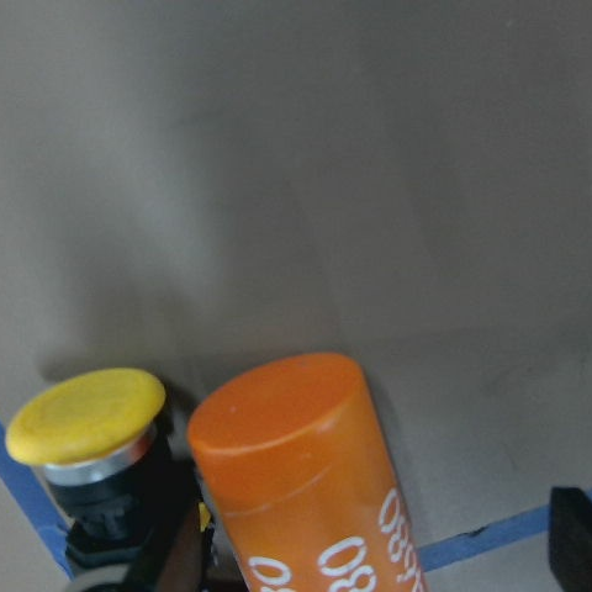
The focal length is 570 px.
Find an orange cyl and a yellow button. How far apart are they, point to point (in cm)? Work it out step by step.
Orange cyl: pixel (287, 443), depth ≈ 12.7 cm
Yellow button: pixel (84, 418), depth ≈ 14.0 cm
Offset in the image plane ≈ 5.1 cm
Depth offset = 14.0 - 12.7 = 1.3 cm
Total distance = √(offset in the image plane² + depth offset²) = √(5.1² + 1.3²) = 5.3 cm
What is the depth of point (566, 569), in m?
0.135
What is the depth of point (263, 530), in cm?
13.2
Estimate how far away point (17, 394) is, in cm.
16.8
